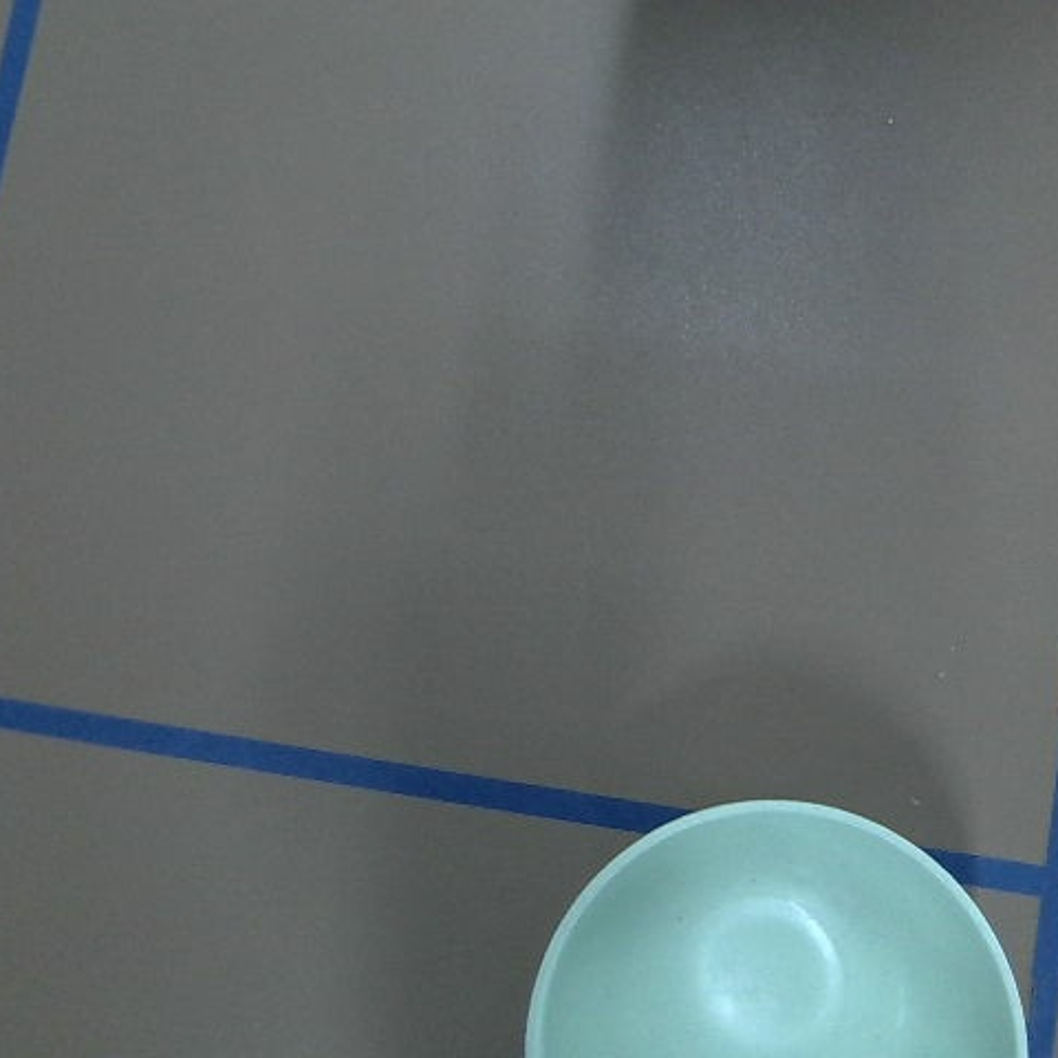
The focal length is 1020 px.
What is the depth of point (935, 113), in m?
0.36
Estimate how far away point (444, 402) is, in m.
0.35
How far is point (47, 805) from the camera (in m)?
0.34
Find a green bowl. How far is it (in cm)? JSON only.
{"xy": [761, 926], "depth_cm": 32.4}
